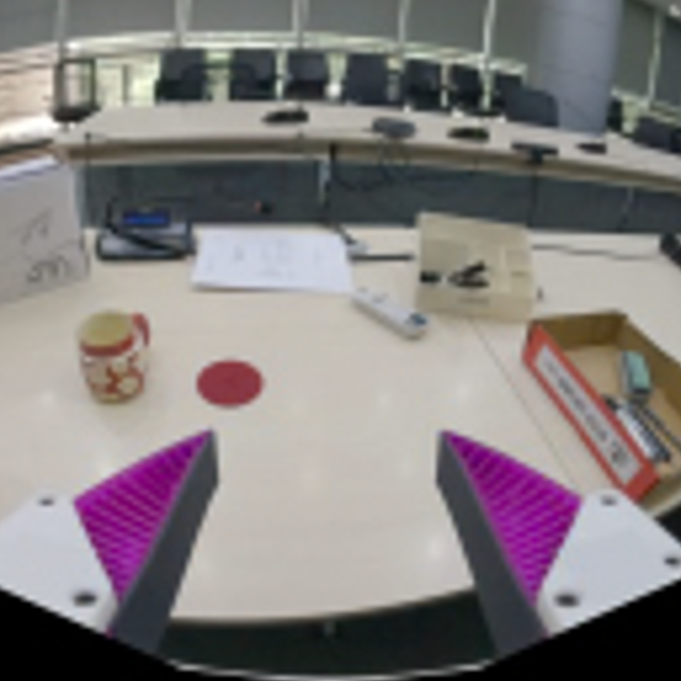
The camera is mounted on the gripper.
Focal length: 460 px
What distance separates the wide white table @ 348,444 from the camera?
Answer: 55.2 centimeters
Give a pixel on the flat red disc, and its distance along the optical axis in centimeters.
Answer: 231,380, 61.9 centimeters
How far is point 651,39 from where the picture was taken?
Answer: 535.4 centimeters
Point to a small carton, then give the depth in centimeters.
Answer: 470,268, 74.5 centimeters
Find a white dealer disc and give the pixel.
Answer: I don't see a white dealer disc.
